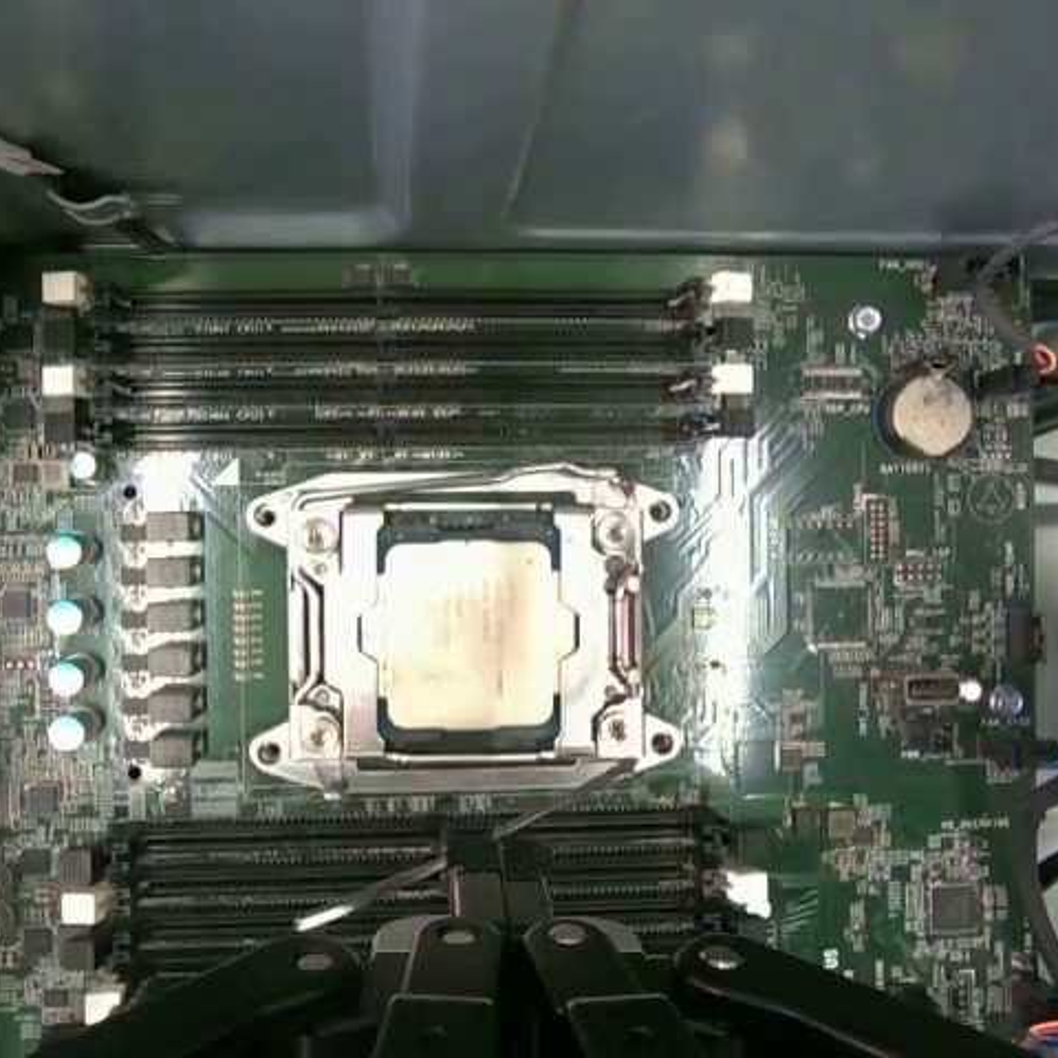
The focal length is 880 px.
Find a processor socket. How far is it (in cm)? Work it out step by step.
Position in the image: (463, 611)
Edge pixels: (289, 633), (640, 626)
Size in the image = sqrt((640 - 289)^2 + (633 - 626)^2) = 351 px
True size ≈ 8.3 cm
Distance from the camera = focal length * true size / size in the image = 880 * 8.3 / 351 = 20.8 cm
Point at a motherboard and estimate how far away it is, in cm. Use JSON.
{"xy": [210, 583], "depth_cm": 20.8}
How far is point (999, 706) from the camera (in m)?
0.216
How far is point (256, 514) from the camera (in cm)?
21.0
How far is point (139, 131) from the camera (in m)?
0.159
